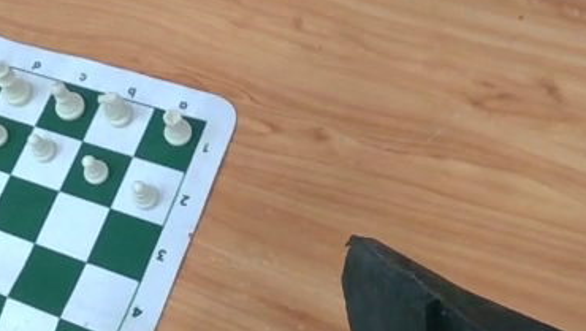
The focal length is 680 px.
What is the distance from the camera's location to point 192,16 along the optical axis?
1.538ft

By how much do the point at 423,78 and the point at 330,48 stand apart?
0.203ft

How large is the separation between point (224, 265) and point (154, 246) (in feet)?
0.145

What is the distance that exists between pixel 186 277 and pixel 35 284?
0.305 ft

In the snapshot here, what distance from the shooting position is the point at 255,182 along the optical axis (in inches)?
16.63

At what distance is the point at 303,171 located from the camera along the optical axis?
42.5 centimetres

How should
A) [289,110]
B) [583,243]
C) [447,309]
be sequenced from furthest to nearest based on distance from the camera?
[289,110] > [583,243] > [447,309]

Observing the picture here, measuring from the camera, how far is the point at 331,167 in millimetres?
426

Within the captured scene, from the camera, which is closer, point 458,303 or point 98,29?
point 458,303

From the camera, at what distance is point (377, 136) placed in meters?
0.434

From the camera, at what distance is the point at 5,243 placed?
0.406 meters

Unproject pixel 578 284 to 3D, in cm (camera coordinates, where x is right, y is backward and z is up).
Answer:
(15.1, -40.0, -6.4)

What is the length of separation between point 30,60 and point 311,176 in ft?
0.698

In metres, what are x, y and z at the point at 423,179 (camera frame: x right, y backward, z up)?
(0.075, -0.423, -0.008)

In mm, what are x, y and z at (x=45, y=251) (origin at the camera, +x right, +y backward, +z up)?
(-154, -405, -53)

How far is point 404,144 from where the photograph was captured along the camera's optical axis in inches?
16.97

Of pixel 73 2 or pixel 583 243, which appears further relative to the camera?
pixel 73 2

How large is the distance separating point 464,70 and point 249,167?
0.484ft

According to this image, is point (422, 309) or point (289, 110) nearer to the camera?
point (422, 309)

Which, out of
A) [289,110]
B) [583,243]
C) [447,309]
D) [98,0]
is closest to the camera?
[447,309]

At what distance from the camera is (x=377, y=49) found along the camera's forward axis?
45.6cm

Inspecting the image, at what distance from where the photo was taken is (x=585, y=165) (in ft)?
1.397

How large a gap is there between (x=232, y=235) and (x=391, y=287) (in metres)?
0.298
